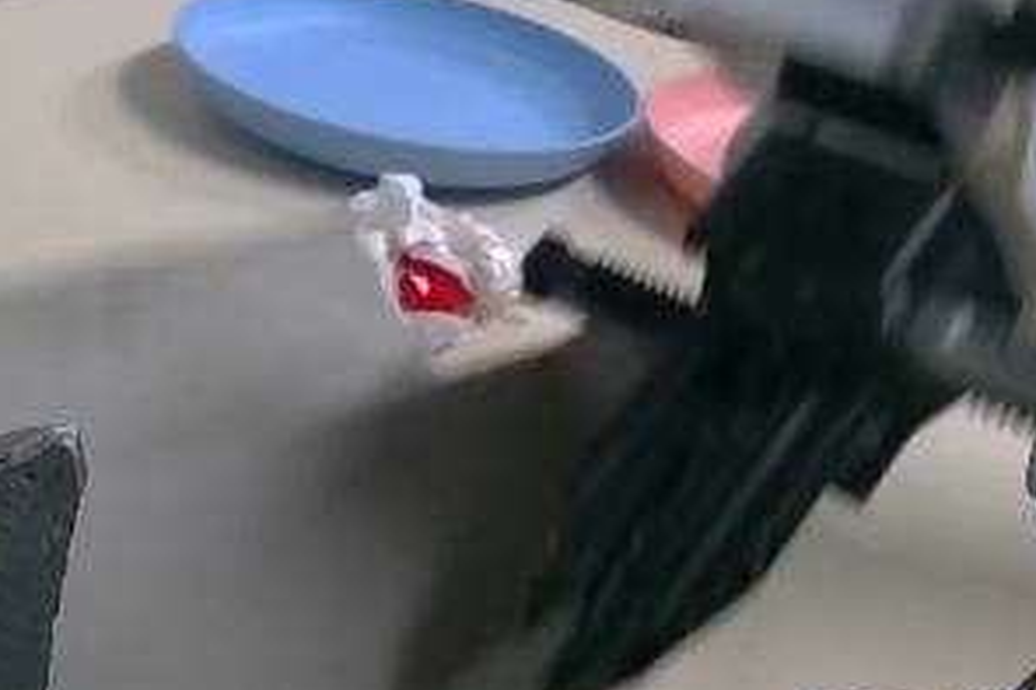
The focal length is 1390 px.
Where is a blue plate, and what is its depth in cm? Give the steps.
Location: (512, 99)
Edges: (184, 51), (637, 119)
Apparent span = √((637 − 184)² + (119 − 51)²) = 458 px
Real span ≈ 18.9 cm
Depth = focal length × real span ÷ apparent span = 1390 × 18.9 ÷ 458 = 57.4 cm
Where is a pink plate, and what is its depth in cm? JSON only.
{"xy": [691, 110], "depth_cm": 61.4}
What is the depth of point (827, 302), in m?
0.226
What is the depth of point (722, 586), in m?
0.227
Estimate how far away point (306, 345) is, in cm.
26.2
